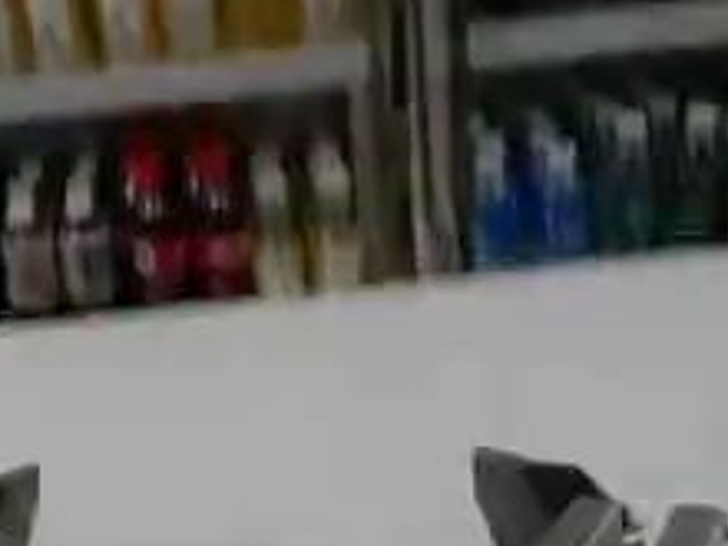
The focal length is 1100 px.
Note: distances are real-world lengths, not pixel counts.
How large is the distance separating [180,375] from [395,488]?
0.297 feet

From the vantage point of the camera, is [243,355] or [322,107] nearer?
[243,355]

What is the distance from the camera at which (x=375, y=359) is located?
14.26 inches

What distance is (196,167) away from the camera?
1.17 meters

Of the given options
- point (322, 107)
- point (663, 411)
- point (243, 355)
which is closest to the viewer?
point (663, 411)

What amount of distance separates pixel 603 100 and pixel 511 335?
3.041ft

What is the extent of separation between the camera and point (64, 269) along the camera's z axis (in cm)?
110.1

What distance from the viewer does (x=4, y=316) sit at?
1133mm

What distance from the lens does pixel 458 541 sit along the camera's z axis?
28.5 centimetres

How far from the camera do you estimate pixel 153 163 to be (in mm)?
1169

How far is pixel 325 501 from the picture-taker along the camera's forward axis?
11.83 inches

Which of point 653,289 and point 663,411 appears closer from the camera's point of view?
point 663,411

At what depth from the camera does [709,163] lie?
1.23 metres

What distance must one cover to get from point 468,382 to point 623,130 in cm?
90.7

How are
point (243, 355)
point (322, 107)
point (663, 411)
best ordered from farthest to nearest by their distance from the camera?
1. point (322, 107)
2. point (243, 355)
3. point (663, 411)

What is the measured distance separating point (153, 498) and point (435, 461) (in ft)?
0.26

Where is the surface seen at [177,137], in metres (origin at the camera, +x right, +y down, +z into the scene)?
(-0.214, -0.153, 1.218)

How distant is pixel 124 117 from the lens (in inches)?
48.61

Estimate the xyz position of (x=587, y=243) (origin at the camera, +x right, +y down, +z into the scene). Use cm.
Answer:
(23.4, -3.2, 121.1)

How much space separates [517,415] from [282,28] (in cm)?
82.4

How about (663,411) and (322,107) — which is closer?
(663,411)

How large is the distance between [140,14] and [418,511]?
0.86 metres

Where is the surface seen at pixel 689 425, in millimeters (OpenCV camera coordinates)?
(91, 43, 323)
